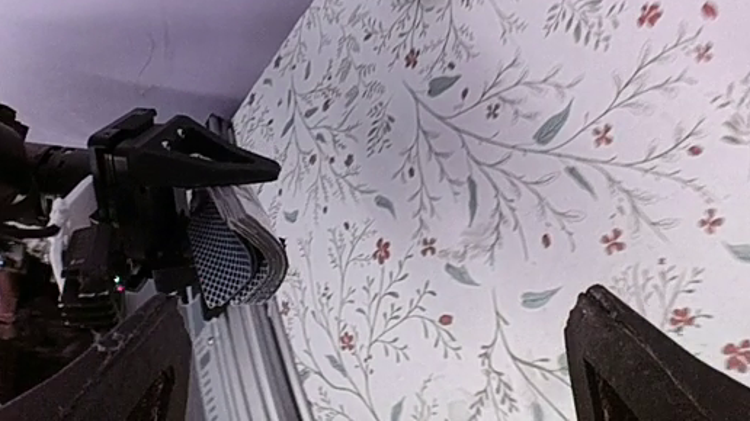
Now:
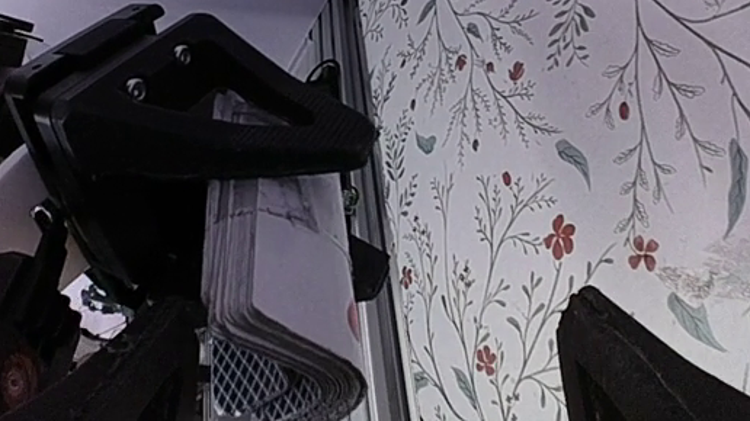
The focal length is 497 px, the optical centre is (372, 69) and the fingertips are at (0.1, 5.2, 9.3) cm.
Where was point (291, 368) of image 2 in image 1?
[259, 248]
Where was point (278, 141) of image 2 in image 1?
[239, 167]
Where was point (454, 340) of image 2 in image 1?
[324, 337]
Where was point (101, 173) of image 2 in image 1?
[145, 186]
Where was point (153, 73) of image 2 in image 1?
[173, 140]
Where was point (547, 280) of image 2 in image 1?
[377, 278]
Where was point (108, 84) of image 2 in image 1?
[155, 142]
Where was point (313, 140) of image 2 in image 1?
[256, 167]
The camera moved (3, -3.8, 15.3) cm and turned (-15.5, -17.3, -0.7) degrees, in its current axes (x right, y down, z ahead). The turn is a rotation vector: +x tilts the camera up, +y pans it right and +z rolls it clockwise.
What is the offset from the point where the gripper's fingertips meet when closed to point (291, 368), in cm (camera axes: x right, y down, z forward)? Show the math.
In image 1: (259, 248)
Lens distortion: noticeable, but triangulation still works here
Corrected for the turn = (259, 248) rotated by (15.5, 17.3, 0.7) degrees = (413, 103)
Shift in y = 103 - 368 = -265 px
Pixels from centre = 103 - 69 = 34 px
Depth = (focal length * move down - pixels from centre * move ahead) / shift = (497 * (-3.8) - 34 * 15.3) / (-265) = (-1888.6 - 520.2) / (-265) = -2408.8 / (-265) = 9.1 cm
Right of the camera: about -1.7 cm
Down from the camera: about 6.3 cm
From the fingertips = (right, down, depth) - fingertips = (-1.7, 6.3, 9.1) - (0.1, 5.2, 9.3) = (-1.8, 1.1, -0.2) cm
Between the fingers? yes
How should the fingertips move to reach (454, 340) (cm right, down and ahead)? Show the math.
In image 1: (324, 337)
Lens distortion: noticeable, but triangulation still works here
Corrected for the turn = (324, 337) rotated by (15.5, 17.3, 0.7) degrees = (472, 185)
Shift in y = 185 - 340 = -155 px
Pixels from centre = 185 - 69 = 116 px
Depth = (focal length * move down - pixels from centre * move ahead) / shift = (497 * (-3.8) - 116 * 15.3) / (-155) = (-1888.6 - 1774.8) / (-155) = -3663.4 / (-155) = 23.6 cm
Right of the camera: about 4.4 cm
Down from the camera: about 14.5 cm
From the fingertips = (right, down, depth) - fingertips = (4.4, 14.5, 23.6) - (0.1, 5.2, 9.3) = (4.3, 9.3, 14.3) cm
Between the fingers? no
